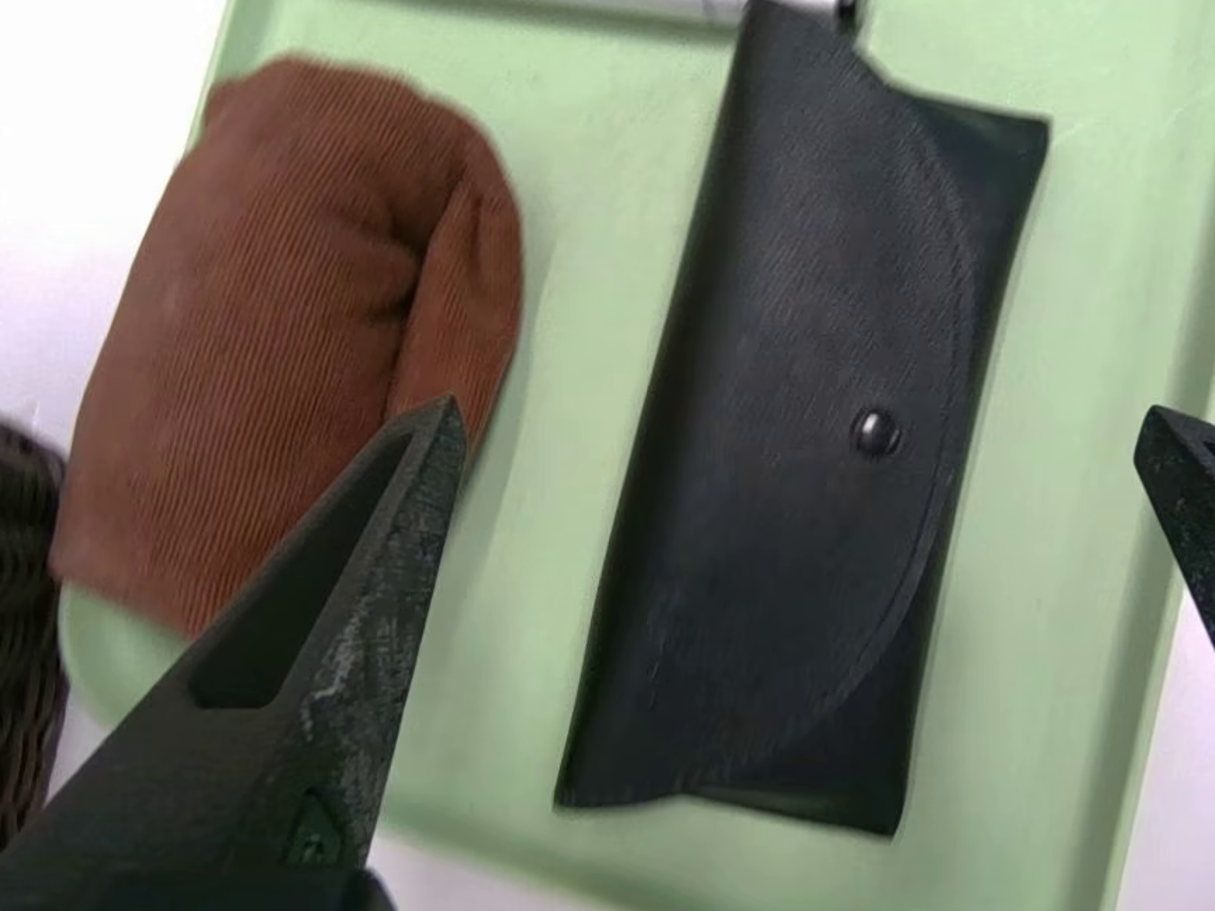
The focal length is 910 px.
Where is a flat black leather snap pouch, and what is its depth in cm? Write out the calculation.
Position in the image: (807, 466)
Opposite edges: (728, 803), (885, 82)
Apparent size = sqrt((885 - 728)^2 + (803 - 82)^2) = 738 px
Actual size: about 14.8 cm
Distance = focal length * actual size / apparent size = 910 * 14.8 / 738 = 18.2 cm
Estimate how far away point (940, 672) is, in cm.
20.1
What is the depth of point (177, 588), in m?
0.18
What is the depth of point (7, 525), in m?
0.21
